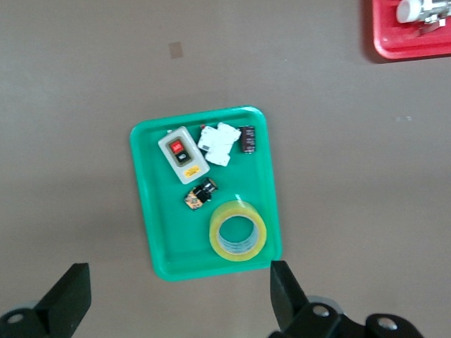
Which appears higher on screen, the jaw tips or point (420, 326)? the jaw tips
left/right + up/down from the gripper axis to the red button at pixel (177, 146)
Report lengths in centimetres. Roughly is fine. left: 3 cm, up: 4 cm
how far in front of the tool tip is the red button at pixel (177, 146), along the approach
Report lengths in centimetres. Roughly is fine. 40 cm
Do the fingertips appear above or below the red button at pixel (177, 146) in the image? below
